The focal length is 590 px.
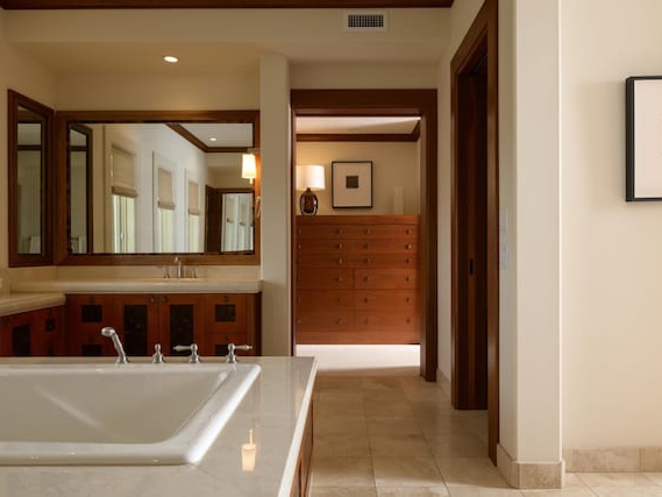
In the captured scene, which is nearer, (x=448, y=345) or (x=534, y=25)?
(x=534, y=25)

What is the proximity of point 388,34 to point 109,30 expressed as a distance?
178cm

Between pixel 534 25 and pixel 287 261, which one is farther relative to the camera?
pixel 287 261

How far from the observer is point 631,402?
2542 mm

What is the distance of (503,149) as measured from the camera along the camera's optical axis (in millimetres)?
2586

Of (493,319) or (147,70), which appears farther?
(147,70)

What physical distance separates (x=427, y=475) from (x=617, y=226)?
1.36 metres

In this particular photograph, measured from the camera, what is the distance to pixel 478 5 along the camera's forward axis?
3.04m

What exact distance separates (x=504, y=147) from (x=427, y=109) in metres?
1.87

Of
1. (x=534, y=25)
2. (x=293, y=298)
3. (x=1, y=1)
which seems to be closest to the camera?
(x=534, y=25)

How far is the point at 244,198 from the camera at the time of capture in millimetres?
4388

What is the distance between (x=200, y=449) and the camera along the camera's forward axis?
111cm

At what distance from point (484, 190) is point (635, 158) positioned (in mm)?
1135

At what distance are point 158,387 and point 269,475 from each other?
93 cm

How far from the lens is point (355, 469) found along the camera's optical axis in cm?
263

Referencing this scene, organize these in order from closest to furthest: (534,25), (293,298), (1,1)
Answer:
(534,25)
(1,1)
(293,298)

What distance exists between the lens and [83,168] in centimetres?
436

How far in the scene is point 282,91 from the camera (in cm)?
402

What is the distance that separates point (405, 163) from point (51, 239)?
392cm

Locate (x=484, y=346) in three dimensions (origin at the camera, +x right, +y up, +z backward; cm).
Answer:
(94, -60, -358)

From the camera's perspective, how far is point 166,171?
440cm

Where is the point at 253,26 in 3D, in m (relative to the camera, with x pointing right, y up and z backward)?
(-0.50, 1.43, -3.79)

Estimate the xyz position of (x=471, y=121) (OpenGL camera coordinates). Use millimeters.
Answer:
(861, 775, -3583)
